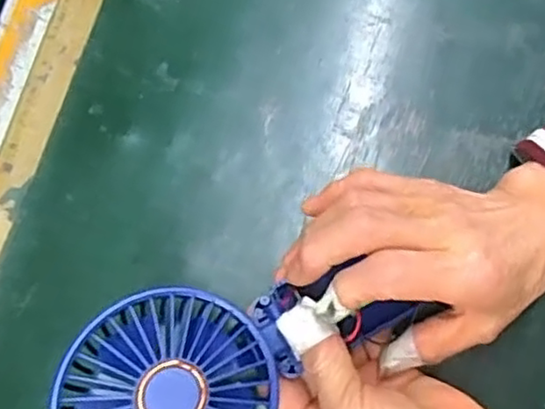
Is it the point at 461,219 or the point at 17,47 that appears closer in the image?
the point at 461,219

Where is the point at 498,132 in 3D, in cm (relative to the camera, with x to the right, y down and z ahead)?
(13.4, -4.3, 36.0)

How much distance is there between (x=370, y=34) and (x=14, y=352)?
261 mm

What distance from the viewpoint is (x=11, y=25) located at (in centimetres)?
39.0

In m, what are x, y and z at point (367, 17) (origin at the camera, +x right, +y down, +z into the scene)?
(0.059, -0.115, 0.381)

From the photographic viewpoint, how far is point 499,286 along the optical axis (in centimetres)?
27.3

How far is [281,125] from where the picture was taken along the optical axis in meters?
0.37

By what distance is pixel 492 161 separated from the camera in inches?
14.03

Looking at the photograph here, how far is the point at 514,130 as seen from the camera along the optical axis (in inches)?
14.12

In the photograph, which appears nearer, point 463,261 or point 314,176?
point 463,261

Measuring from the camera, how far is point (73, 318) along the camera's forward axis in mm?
355

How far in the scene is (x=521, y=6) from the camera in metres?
0.38

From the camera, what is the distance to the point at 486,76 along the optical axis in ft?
1.21

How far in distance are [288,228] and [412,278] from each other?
114 mm

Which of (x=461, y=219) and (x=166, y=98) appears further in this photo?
(x=166, y=98)

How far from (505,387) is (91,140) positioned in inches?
10.34

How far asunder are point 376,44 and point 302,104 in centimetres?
5.9

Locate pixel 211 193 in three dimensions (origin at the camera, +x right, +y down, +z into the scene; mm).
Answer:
(-32, -7, 367)

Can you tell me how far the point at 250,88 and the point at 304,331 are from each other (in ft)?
0.51

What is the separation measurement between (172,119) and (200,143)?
0.070ft

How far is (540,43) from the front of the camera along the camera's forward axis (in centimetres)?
36.9
